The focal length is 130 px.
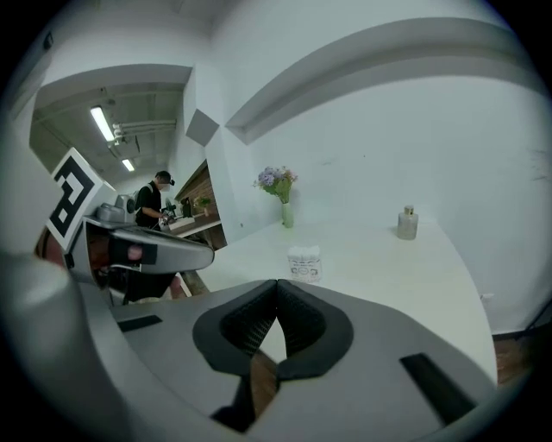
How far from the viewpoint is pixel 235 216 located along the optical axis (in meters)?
0.958

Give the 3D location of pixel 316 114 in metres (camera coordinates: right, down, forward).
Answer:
(0.190, -0.506, 0.529)

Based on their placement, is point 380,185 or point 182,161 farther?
point 182,161

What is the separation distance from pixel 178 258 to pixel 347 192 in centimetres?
63.8

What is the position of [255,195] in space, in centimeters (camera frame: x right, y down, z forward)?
(-16.7, -17.4, 100.3)

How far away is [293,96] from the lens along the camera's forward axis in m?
0.559

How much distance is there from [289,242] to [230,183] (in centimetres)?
61.4

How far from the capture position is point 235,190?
0.893 metres

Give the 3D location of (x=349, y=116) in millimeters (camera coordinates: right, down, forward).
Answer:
(313, -439, 437)

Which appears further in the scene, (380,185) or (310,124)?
(310,124)

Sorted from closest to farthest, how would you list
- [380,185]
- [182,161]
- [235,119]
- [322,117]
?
[380,185]
[322,117]
[235,119]
[182,161]

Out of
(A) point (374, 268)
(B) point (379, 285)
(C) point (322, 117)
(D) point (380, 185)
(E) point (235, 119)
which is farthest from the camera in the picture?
(E) point (235, 119)

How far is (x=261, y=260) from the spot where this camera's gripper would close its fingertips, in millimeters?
339

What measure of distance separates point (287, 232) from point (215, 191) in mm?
850

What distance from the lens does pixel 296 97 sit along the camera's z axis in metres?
0.554

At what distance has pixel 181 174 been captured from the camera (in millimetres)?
2379

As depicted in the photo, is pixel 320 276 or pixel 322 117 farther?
pixel 322 117

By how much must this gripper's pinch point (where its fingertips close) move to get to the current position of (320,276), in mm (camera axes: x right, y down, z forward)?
(105, 80, 167)

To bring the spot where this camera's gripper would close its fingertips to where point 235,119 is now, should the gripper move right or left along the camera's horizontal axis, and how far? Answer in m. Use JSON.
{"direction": "left", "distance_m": 0.276}

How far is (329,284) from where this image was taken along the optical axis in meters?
0.273

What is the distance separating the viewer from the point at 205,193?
6.339 ft

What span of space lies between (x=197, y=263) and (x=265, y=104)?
0.890 meters

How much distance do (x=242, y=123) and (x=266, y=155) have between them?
1.073ft

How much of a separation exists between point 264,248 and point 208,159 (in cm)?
103.2

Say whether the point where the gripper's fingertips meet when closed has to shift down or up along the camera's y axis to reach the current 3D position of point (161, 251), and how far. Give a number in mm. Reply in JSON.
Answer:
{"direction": "up", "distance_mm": 28}

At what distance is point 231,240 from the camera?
3.803 ft

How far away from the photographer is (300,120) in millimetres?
592
